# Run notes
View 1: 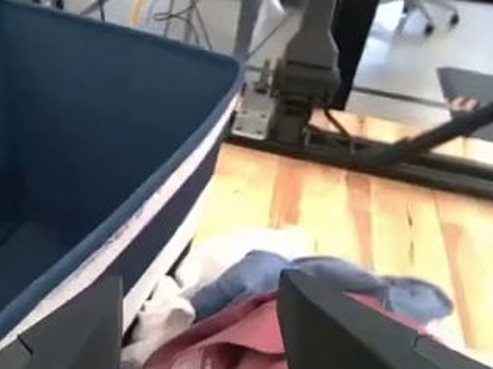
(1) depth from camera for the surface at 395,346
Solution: About 7.5 cm
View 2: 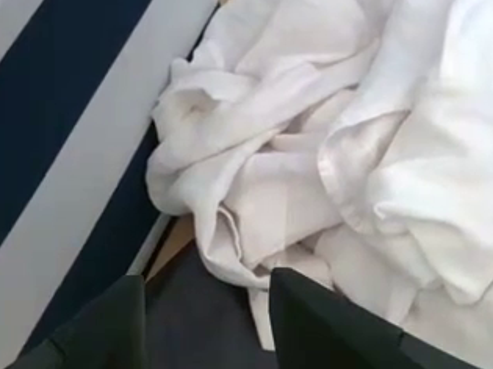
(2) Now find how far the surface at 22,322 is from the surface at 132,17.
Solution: About 19.6 cm
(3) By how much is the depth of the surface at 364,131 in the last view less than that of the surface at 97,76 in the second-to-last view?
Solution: 16.3 cm
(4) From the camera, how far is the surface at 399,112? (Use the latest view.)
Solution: About 27.8 cm
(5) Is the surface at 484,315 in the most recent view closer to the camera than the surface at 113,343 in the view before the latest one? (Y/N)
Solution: N
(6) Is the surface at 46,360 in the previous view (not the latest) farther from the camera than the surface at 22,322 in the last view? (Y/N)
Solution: N
